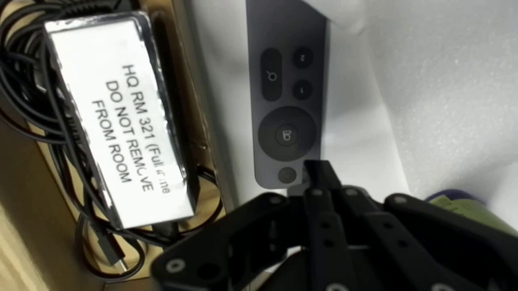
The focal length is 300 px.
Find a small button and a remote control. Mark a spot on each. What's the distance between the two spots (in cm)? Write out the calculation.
Small button: pixel (287, 176), depth ≈ 20.9 cm
Remote control: pixel (288, 95), depth ≈ 18.8 cm
Offset across the image ≈ 5.3 cm
Depth offset = 20.9 − 18.8 = 2.1 cm
Straight-line distance = √(offset across the image² + depth offset²) = √(5.3² + 2.1²) = 5.7 cm
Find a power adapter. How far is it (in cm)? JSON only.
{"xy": [122, 121], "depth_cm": 14.3}
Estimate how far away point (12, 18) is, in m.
0.15
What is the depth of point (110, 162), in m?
0.15
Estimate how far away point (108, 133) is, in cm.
14.5
